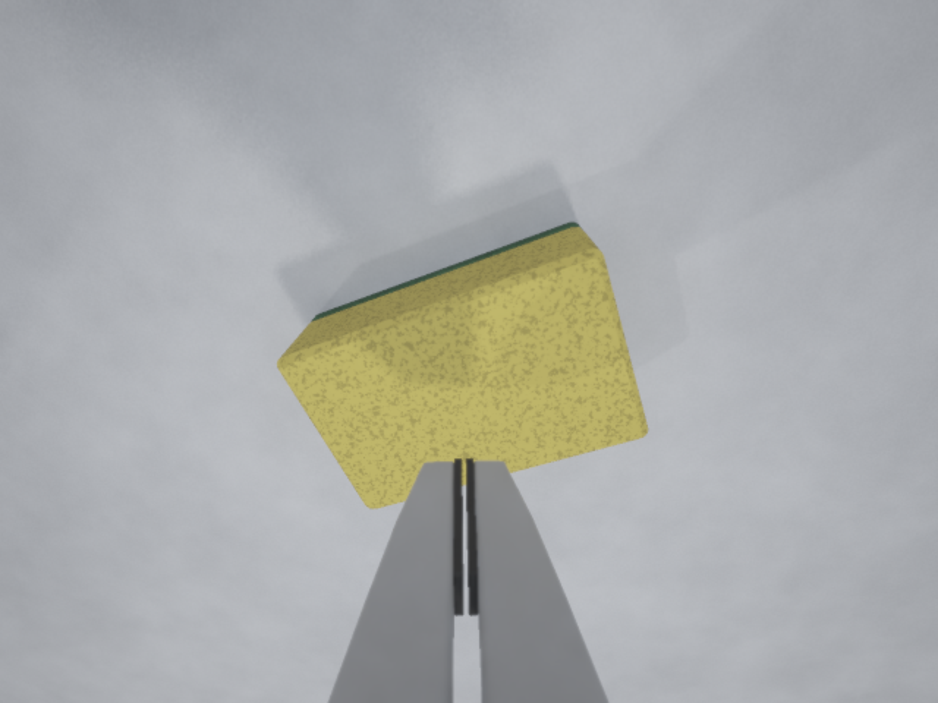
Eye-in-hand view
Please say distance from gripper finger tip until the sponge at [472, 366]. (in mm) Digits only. 31
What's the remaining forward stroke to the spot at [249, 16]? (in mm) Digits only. 67
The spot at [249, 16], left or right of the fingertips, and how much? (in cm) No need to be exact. 6 to the left
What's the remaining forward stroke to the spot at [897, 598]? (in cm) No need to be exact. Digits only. 5
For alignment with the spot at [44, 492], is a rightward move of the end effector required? no
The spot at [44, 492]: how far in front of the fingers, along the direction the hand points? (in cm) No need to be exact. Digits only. 7
